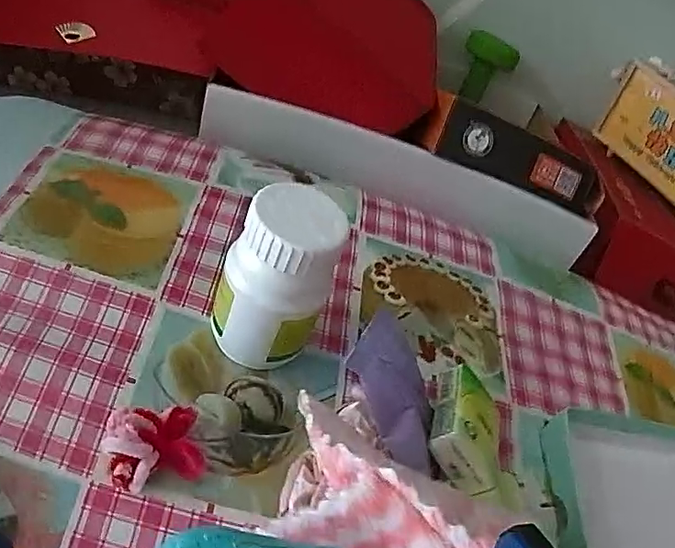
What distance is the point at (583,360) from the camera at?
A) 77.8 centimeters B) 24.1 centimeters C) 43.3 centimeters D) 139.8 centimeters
C
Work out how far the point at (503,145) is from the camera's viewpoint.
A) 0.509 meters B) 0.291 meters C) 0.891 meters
A
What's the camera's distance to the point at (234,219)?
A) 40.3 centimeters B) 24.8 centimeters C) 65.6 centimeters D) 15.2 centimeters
A
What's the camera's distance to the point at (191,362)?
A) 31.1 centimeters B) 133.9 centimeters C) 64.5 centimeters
A
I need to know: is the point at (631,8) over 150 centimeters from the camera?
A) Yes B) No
B
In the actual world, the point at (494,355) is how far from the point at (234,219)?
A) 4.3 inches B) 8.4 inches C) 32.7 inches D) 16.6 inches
B
